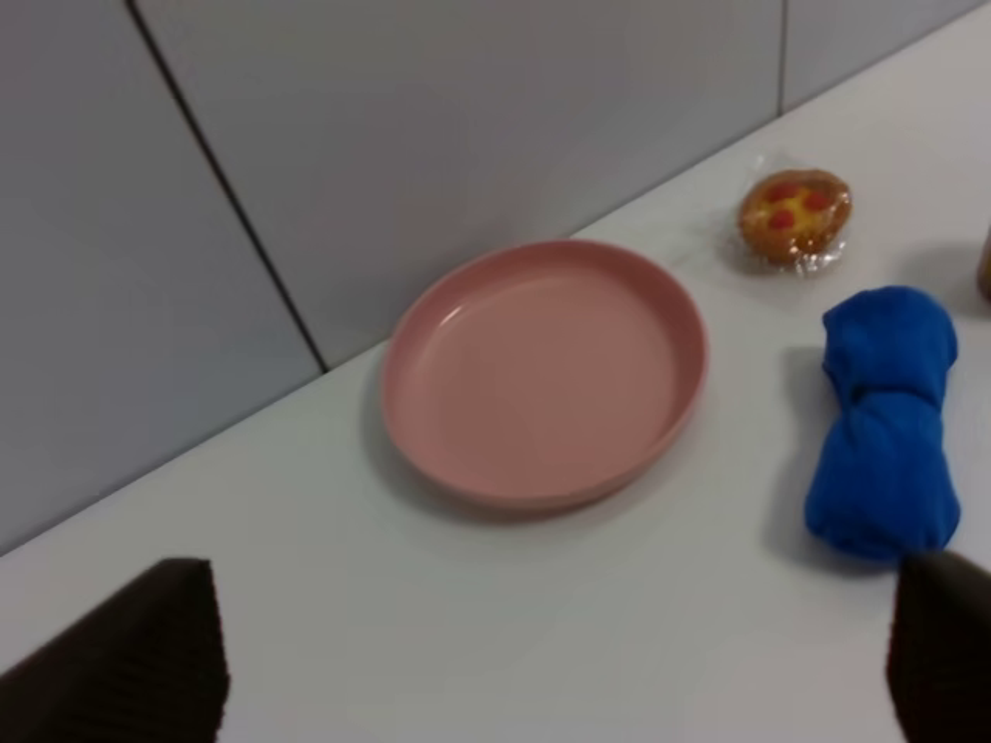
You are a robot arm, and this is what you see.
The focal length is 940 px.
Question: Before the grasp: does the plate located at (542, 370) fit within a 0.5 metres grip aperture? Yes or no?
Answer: yes

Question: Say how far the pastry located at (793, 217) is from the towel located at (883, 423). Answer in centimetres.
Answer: 18.8 centimetres

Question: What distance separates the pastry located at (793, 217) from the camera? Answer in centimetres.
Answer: 59.8 centimetres

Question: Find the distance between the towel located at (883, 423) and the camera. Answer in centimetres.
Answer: 45.4 centimetres

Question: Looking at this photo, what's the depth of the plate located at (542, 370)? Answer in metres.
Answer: 0.574 metres

